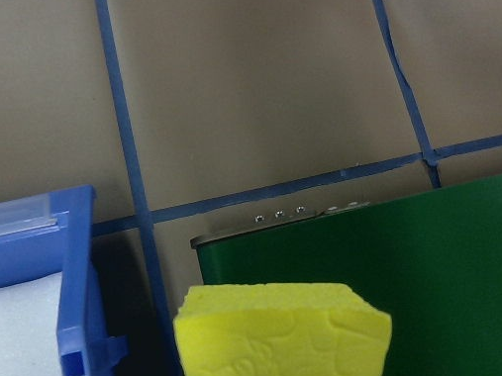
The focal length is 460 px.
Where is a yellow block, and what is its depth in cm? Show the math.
Location: (282, 360)
Edge pixels: (182, 364), (382, 364)
Size in pixels = 382 - 182 = 200 px
Actual size ≈ 5.6 cm
Depth = focal length · actual size / size in pixels = 460 · 5.6 / 200 = 12.9 cm
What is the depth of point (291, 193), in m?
0.37
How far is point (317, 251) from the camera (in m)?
0.28
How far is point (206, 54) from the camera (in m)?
0.39
